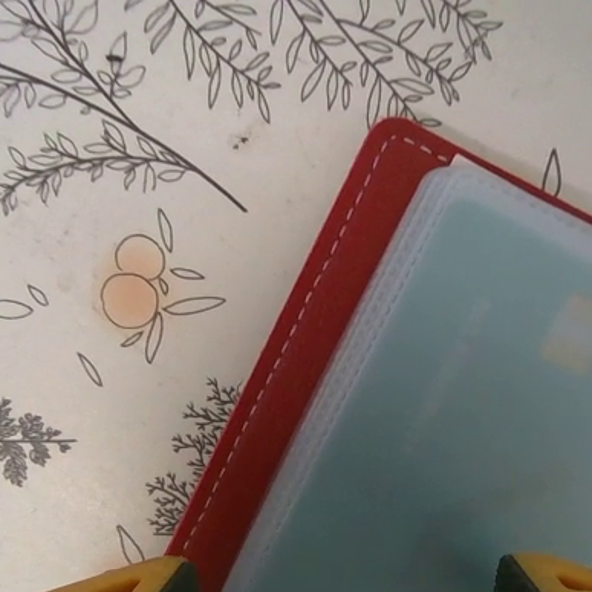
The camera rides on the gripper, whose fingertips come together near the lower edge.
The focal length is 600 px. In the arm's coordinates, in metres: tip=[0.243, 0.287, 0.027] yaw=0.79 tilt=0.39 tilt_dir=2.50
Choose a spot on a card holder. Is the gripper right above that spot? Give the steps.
Card holder: at (286, 352)
Going straight down, the gripper lands at: (350, 569)
Gap right in the picture ≈ -0.010 m
Gap up in the picture ≈ 0.036 m
Picture right, in the arm's axes = (cos(yaw), sin(yaw)) = (cos(0.79), sin(0.79)) = (0.704, 0.710)
Picture up, in the arm's axes = (-sin(yaw), cos(yaw)) = (-0.710, 0.704)
Move = gap right × picture right + gap up × picture up = -0.010 × (0.704, 0.710) + 0.036 × (-0.710, 0.704) = (-0.033, 0.018) m
Target = tip + move = (0.243, 0.287) + (-0.033, 0.018) = (0.210, 0.305) m
Distance to move = √((-0.033)² + 0.018²) = 0.038 m
Lined up (within 0.02 m)? 0.038 ≥ 0.02, so no
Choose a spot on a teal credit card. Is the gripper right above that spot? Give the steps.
Teal credit card: at (496, 413)
Going straight down, the gripper lands at: (350, 569)
Gap right in the picture ≈ 0.024 m
Gap up in the picture ≈ 0.027 m
Picture right, in the arm's axes = (cos(yaw), sin(yaw)) = (cos(0.79), sin(0.79)) = (0.704, 0.710)
Picture up, in the arm's axes = (-sin(yaw), cos(yaw)) = (-0.710, 0.704)
Move = gap right × picture right + gap up × picture up = 0.024 × (0.704, 0.710) + 0.027 × (-0.710, 0.704) = (-0.002, 0.036) m
Target = tip + move = (0.243, 0.287) + (-0.002, 0.036) = (0.241, 0.323) m
Distance to move = √((-0.002)² + 0.036²) = 0.036 m
Lined up (within 0.02 m)? 0.036 ≥ 0.02, so no
